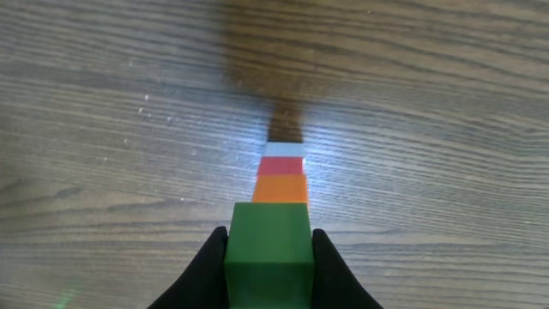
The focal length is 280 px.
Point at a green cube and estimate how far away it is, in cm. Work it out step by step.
Position in the image: (269, 260)
Endpoints: (226, 255), (312, 255)
Span in pixels = 312 - 226 = 86 px
Actual span ≈ 2.6 cm
Distance from the camera = focal length * actual span / span in pixels = 280 * 2.6 / 86 = 8.5 cm
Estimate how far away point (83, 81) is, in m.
0.19
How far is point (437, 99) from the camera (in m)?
0.18
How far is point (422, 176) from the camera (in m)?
0.20
